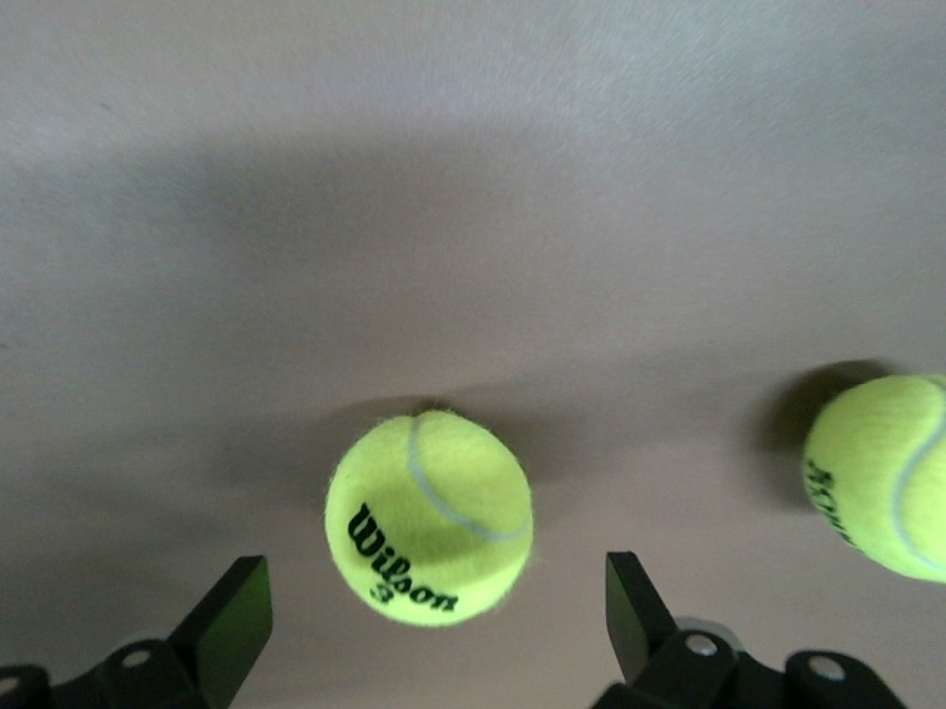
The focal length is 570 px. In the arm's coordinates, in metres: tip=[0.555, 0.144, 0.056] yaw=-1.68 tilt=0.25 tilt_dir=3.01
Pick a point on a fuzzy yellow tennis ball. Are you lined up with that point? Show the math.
Fuzzy yellow tennis ball: pixel (430, 519)
Going straight down, the gripper lands at: (438, 564)
Gap right in the picture ≈ -0.002 m
Gap up in the picture ≈ 0.014 m
Picture right, in the arm's axes = (cos(yaw), sin(yaw)) = (cos(-1.68), sin(-1.68)) = (-0.109, -0.994)
Picture up, in the arm's axes = (-sin(yaw), cos(yaw)) = (0.994, -0.109)
Move = gap right × picture right + gap up × picture up = -0.002 × (-0.109, -0.994) + 0.014 × (0.994, -0.109) = (0.014, 0.000) m
New position = tip + move = (0.555, 0.144) + (0.014, 0.000) = (0.569, 0.144) m
Distance to move = √(0.014² + 0.000²) = 0.014 m
Lined up (within 0.02 m)? 0.014 < 0.02, so yes
